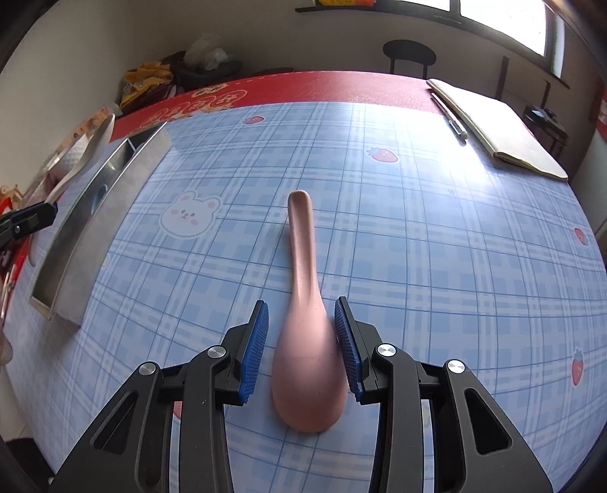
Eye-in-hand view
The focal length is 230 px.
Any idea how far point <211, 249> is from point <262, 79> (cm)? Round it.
45

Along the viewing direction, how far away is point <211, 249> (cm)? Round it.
17

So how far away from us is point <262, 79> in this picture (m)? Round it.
0.41

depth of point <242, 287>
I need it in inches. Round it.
6

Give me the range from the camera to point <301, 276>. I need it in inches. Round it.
5

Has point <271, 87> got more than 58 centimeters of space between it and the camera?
nope

